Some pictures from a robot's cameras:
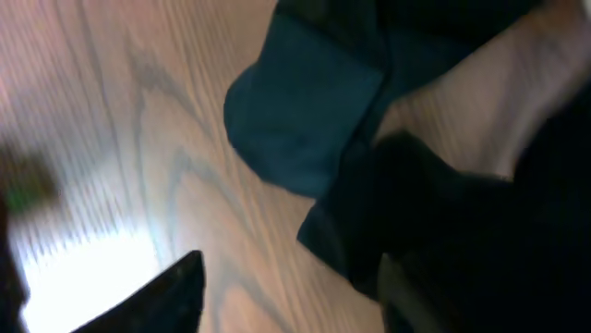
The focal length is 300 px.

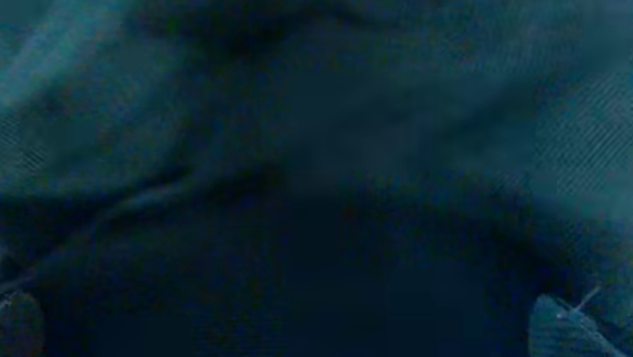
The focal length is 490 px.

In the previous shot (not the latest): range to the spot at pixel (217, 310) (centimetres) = 27.6
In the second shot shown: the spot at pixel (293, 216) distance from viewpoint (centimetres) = 10.5
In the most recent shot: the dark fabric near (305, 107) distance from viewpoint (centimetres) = 10.6
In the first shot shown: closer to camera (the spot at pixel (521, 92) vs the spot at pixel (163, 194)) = spot at pixel (163, 194)
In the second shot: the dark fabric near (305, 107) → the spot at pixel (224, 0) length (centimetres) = 3.0
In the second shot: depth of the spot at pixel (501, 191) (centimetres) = 10.4
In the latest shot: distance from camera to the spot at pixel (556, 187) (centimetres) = 10.2
